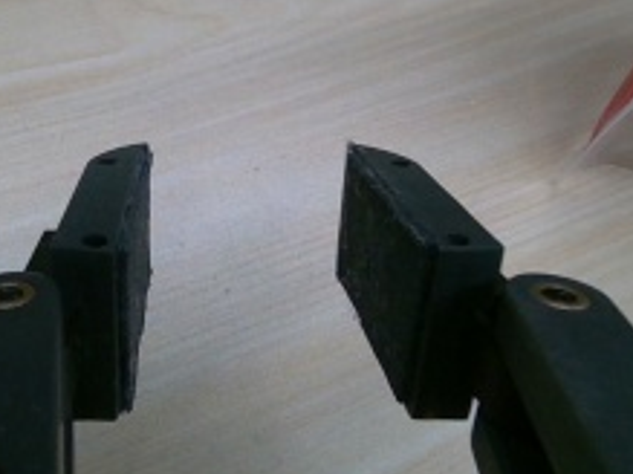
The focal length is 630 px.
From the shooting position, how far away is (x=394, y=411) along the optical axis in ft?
0.449

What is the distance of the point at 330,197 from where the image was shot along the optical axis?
0.522 feet

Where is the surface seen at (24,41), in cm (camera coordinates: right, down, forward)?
(-7.6, -5.1, 15.2)

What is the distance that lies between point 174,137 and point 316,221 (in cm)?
4.1

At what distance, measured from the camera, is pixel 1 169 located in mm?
133

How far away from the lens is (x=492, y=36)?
0.213 meters

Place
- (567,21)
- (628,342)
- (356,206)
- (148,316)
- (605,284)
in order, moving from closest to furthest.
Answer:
(628,342)
(356,206)
(148,316)
(605,284)
(567,21)

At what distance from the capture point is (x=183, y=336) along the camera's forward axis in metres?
0.128

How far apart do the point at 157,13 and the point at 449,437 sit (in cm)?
13.2

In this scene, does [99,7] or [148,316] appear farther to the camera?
[99,7]

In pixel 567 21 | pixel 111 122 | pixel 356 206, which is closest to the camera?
pixel 356 206

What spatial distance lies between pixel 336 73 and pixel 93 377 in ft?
0.416

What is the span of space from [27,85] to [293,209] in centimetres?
7.4

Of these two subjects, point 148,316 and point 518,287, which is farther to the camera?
point 148,316

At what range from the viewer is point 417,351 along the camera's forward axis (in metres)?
0.086

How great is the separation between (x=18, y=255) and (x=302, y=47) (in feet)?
0.335

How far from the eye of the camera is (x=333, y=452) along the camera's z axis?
5.04 inches

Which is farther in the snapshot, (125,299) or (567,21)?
(567,21)

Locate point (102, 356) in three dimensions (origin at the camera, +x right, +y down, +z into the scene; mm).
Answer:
(-28, 16, 79)

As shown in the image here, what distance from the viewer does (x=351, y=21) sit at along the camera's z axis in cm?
19.6

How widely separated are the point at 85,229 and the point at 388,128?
115 mm

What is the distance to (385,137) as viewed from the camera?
0.176 meters

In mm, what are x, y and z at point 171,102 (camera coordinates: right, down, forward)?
(-37, -35, 158)
